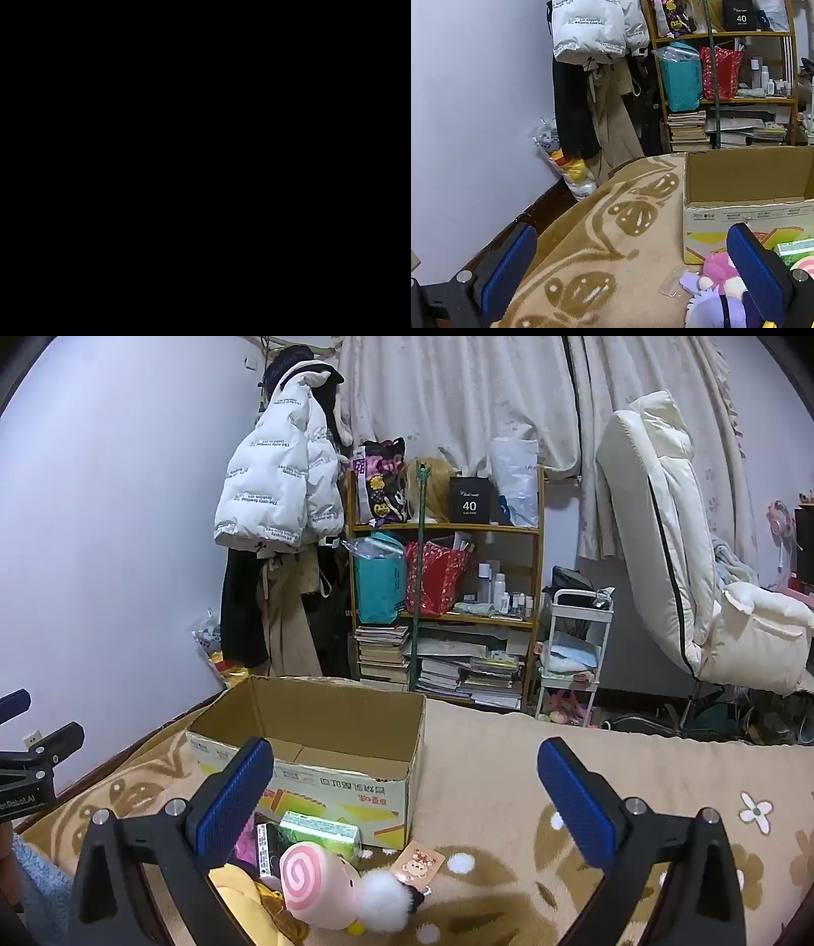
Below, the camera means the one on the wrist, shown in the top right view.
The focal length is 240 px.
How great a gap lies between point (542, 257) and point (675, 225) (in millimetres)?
290

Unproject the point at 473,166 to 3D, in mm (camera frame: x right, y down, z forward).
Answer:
(-619, 12, 915)

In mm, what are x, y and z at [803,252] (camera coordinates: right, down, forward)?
(235, 115, 207)

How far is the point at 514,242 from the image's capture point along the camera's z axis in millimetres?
85

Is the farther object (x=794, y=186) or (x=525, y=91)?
(x=525, y=91)

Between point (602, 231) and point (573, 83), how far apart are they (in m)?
0.779

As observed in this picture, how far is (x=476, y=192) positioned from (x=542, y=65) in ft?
2.388

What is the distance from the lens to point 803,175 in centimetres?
31.9

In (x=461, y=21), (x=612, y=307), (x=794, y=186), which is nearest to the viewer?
(x=612, y=307)

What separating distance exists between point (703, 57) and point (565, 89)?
0.652 m

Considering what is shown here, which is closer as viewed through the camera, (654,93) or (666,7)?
(666,7)

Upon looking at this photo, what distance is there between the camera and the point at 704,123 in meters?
1.087

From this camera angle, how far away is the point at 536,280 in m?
0.358

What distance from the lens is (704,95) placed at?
1.035 metres

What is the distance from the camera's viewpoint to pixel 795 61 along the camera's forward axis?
2.426 ft

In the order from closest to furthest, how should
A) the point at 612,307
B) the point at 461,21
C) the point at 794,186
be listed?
1. the point at 612,307
2. the point at 794,186
3. the point at 461,21

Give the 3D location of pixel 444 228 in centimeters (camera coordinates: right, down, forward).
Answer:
(-72.2, 27.8, 79.3)

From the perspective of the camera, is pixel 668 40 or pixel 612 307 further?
pixel 668 40

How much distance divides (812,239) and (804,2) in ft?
4.346

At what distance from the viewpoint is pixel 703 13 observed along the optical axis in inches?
34.24

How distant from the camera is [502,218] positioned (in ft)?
3.495

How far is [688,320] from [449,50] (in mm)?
1142

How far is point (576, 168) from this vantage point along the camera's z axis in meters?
1.191
